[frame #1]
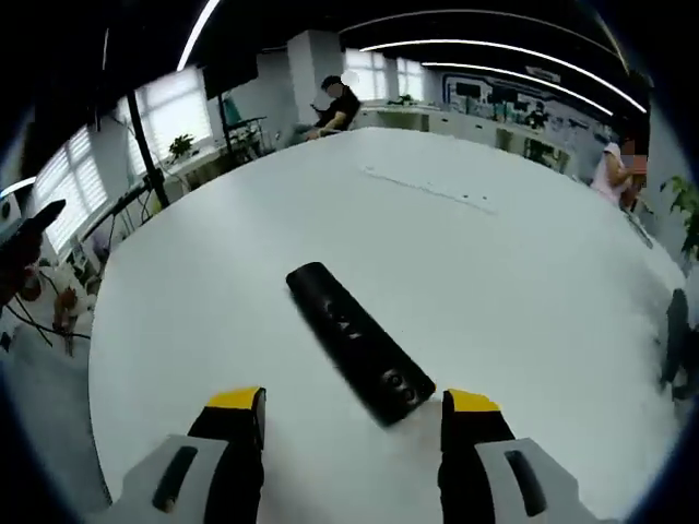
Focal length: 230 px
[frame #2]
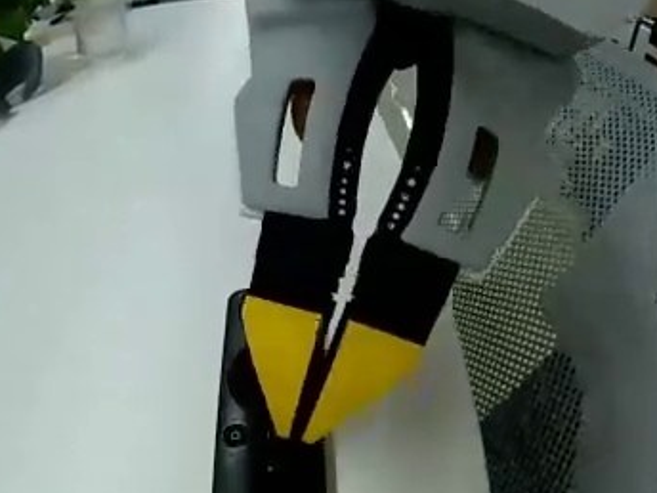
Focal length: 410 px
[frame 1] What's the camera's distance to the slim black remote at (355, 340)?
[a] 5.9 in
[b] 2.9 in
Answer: a
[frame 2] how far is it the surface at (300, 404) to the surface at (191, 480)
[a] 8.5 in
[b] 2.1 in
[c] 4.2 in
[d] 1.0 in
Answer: b
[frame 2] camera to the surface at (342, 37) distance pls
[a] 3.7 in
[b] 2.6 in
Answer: a
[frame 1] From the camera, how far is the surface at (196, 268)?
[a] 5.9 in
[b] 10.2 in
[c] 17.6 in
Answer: b
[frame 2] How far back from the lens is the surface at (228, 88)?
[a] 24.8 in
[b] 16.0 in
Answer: b
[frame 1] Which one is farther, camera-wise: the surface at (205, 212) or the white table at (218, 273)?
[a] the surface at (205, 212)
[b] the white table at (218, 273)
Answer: a
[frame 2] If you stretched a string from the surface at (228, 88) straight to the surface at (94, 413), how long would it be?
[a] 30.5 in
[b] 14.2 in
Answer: b
